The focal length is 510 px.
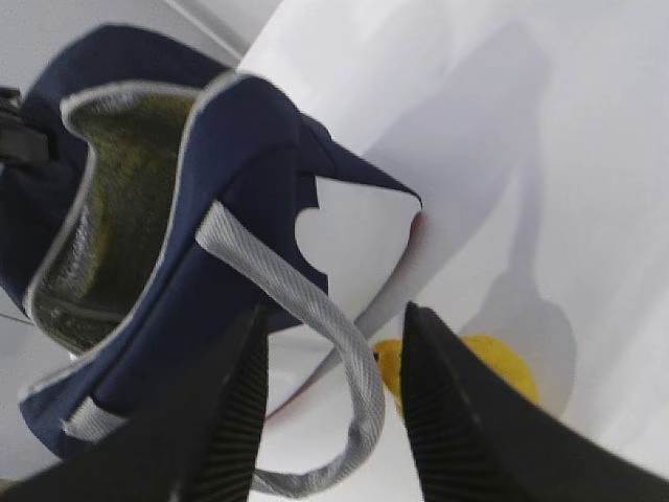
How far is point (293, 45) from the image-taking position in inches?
26.28

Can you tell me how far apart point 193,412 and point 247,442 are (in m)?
0.027

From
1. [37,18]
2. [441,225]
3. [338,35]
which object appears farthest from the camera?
[37,18]

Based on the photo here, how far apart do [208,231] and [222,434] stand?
5.37 inches

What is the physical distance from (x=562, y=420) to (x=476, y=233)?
131 mm

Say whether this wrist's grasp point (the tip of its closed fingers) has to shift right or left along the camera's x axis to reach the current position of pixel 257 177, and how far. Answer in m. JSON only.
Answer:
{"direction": "left", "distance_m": 0.032}

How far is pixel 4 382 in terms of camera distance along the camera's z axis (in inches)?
47.16

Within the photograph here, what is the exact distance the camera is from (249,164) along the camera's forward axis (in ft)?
0.700

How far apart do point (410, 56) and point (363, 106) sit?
0.063m

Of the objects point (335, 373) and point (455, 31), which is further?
point (455, 31)

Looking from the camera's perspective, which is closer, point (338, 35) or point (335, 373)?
point (335, 373)

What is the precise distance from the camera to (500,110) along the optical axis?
38.8 centimetres

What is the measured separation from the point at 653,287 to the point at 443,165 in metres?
0.176

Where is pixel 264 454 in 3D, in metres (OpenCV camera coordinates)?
(-0.054, 0.168, 0.390)

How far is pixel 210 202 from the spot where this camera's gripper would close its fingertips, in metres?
0.107

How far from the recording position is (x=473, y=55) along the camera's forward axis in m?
0.434

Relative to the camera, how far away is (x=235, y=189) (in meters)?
0.211

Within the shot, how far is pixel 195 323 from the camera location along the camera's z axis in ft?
0.740

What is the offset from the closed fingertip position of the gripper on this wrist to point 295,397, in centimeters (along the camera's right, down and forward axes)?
(-3.0, 9.9, 26.7)

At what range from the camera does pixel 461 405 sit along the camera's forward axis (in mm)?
78

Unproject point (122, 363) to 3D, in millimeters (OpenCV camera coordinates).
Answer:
(-90, 55, 218)

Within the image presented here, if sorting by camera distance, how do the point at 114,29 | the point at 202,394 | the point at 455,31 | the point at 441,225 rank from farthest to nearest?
1. the point at 455,31
2. the point at 441,225
3. the point at 114,29
4. the point at 202,394

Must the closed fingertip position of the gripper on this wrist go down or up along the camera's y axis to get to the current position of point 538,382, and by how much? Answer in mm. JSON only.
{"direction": "down", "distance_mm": 56}

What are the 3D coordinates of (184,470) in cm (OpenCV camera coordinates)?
(-1.8, 2.8, 6.2)

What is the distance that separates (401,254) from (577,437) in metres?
0.300

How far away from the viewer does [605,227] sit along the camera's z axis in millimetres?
295

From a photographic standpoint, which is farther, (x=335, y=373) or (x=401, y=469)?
(x=335, y=373)
